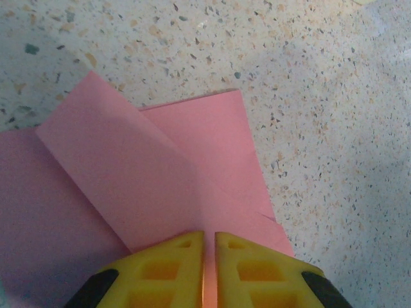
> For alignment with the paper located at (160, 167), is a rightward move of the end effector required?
no
